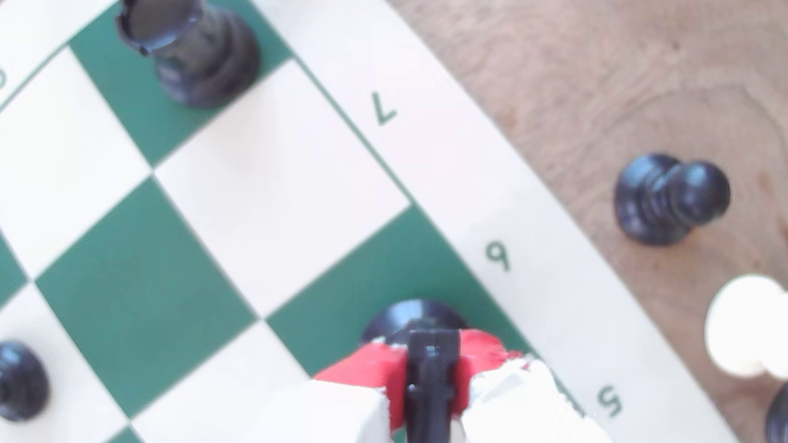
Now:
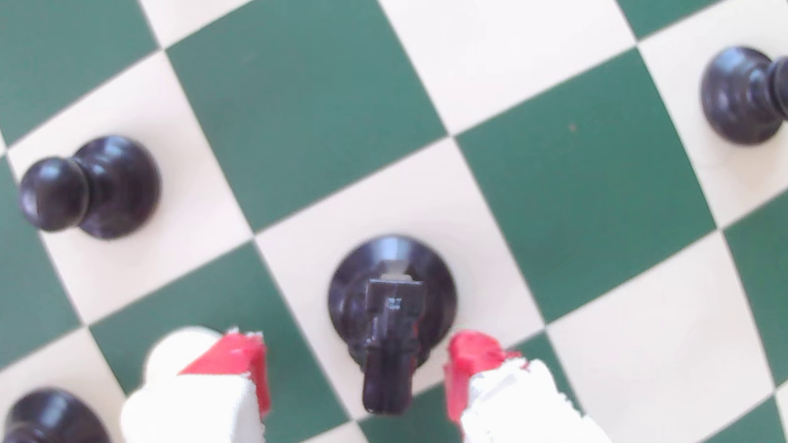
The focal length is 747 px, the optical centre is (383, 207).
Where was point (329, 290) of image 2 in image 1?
out of view
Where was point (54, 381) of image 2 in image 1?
out of view
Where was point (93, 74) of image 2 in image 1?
out of view
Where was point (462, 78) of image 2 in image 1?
out of view
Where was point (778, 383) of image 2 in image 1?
out of view
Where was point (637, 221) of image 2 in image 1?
out of view
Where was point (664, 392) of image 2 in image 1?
out of view
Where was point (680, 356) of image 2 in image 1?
out of view
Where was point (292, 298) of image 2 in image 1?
out of view
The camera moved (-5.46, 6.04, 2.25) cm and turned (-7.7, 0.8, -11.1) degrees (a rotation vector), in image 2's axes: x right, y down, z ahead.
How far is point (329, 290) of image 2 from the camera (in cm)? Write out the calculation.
Same point in image 1: out of view, so can't triangulate
Estimated depth: about 12.4 cm
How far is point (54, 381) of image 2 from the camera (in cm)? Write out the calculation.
Same point in image 1: out of view, so can't triangulate
Estimated depth: about 12.7 cm
